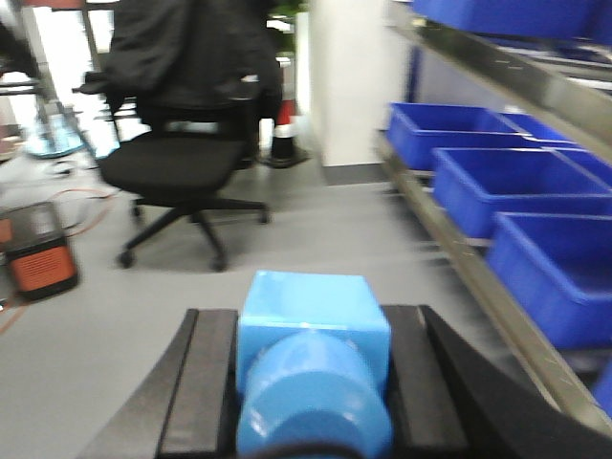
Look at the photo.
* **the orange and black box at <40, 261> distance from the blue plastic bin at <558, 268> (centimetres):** 166.2
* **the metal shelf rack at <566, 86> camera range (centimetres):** 95.5
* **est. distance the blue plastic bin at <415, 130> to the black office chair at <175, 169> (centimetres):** 88.9
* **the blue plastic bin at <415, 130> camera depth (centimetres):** 175.4
